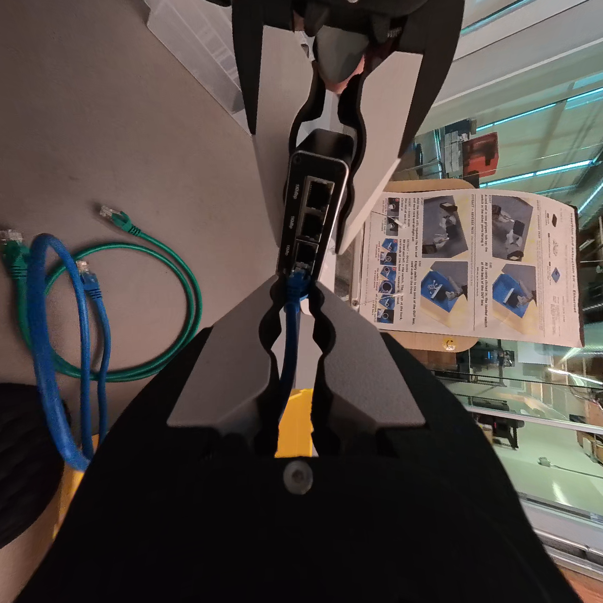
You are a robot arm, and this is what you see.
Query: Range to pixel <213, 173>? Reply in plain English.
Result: That's 38.1 centimetres.
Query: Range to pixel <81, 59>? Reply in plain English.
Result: That's 25.1 centimetres.
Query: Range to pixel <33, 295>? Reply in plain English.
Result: That's 12.3 centimetres.
